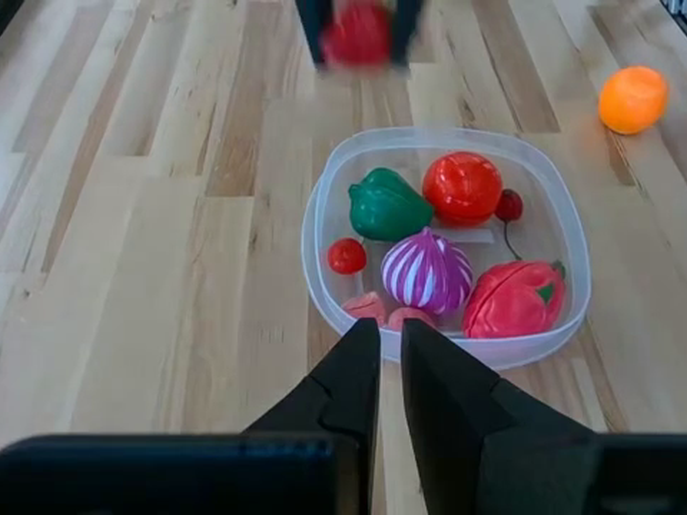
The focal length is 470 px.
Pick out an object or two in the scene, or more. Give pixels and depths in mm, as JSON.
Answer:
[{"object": "red pepper", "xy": [511, 298], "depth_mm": 264}, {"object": "tomato", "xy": [463, 186], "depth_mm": 308}, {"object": "striped pink onion", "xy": [427, 272], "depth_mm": 281}, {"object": "green pepper", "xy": [387, 203], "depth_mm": 309}]

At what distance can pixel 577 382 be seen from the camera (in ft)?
0.940

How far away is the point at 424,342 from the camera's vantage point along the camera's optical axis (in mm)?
90

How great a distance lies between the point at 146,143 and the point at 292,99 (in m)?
0.135

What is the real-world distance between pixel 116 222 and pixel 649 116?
1.473 ft

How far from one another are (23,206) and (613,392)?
0.442 meters

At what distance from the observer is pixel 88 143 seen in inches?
15.79

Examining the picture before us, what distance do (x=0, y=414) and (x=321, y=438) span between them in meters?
0.321

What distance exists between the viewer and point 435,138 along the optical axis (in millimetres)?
396

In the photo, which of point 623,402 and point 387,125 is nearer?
point 623,402

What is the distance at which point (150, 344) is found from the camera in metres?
0.299

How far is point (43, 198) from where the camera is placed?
36.7 cm

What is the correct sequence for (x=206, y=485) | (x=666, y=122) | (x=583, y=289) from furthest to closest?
(x=666, y=122) > (x=583, y=289) > (x=206, y=485)

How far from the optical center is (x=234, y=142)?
1.316 ft

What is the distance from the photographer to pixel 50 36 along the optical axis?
0.493m

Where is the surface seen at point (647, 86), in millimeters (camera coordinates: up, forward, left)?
(146, 385, -259)

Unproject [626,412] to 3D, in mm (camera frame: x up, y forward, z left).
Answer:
(-95, 277, -174)

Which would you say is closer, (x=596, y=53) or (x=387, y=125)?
(x=387, y=125)
